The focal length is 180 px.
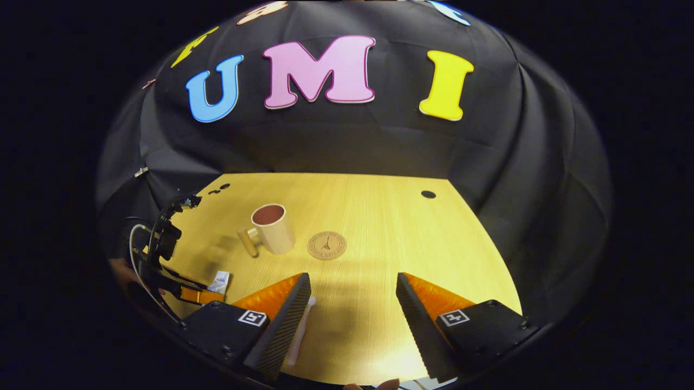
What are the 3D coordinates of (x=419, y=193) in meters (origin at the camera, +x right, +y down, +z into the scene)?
(0.245, -0.024, 0.557)

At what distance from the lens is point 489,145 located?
50.7 centimetres

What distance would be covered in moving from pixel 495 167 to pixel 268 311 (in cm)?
89.4

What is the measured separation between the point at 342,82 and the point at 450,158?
50.5 cm

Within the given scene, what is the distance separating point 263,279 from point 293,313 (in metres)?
0.261

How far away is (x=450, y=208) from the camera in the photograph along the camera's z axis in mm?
473

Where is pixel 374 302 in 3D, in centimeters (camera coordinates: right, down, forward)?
(4.6, 20.1, 25.0)

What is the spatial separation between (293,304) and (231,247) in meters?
0.378

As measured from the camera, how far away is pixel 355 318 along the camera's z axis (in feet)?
0.737

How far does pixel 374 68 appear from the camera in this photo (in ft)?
1.247

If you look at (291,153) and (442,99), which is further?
(291,153)

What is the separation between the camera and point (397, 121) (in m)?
0.513

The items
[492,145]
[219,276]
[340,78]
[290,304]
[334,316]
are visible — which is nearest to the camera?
[290,304]

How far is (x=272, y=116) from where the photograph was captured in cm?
49.0

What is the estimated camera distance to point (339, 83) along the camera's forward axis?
1.374ft

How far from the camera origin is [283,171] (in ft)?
2.241

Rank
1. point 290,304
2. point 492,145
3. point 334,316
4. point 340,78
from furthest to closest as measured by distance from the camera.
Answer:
point 492,145, point 340,78, point 334,316, point 290,304

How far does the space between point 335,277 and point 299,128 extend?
521 millimetres

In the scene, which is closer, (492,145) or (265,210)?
(265,210)

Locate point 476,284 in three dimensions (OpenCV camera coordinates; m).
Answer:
(0.261, 0.196, 0.242)

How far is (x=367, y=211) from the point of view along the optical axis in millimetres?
483

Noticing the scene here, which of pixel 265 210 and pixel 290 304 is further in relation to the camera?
pixel 265 210

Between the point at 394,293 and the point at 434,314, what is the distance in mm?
228
